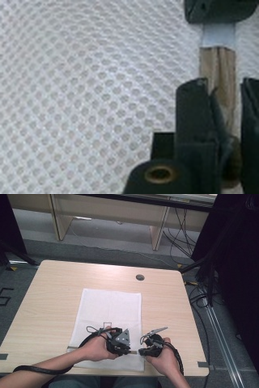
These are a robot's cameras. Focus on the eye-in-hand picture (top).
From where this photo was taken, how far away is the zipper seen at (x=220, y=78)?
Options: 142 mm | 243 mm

142 mm

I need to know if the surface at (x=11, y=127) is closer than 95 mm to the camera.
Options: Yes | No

No

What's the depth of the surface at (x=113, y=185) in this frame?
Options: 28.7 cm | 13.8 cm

13.8 cm

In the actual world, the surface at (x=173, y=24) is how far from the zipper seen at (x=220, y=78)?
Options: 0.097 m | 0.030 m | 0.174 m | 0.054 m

0.030 m

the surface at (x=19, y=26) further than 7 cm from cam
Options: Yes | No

Yes

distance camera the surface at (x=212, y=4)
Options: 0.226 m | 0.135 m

0.135 m

